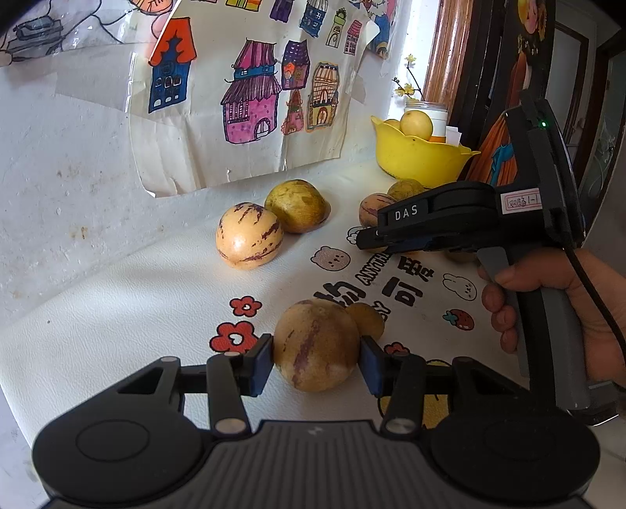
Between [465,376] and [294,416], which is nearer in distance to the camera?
[465,376]

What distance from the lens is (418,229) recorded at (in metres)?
0.170

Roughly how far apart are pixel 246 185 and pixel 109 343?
0.223m

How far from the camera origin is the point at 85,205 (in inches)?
6.37

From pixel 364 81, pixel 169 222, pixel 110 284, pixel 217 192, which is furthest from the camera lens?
pixel 364 81

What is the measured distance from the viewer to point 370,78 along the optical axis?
0.440m

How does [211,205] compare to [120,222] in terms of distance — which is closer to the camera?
[120,222]

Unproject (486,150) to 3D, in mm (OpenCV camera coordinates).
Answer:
(599, -428, 824)

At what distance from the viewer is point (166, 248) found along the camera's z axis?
22.9 centimetres

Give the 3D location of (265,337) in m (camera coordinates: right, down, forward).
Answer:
(-0.025, 0.033, 0.142)

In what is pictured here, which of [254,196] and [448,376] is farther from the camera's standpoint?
[254,196]

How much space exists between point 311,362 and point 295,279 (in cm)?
10.6

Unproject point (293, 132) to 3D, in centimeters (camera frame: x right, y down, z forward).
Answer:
(-2.7, -17.1, 32.8)

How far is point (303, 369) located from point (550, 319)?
0.141m

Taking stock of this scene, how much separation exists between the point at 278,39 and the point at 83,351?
32.4 cm

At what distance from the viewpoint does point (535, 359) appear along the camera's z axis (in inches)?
5.17

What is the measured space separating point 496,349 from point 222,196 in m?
0.296

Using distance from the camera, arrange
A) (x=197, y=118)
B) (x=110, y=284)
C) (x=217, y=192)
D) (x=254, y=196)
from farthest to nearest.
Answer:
(x=254, y=196) → (x=217, y=192) → (x=197, y=118) → (x=110, y=284)

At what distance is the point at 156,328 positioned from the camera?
0.163 metres

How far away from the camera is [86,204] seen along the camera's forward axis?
0.532 feet

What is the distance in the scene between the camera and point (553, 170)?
0.094 m

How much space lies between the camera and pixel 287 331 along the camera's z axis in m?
0.141

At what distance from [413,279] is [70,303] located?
0.952 ft
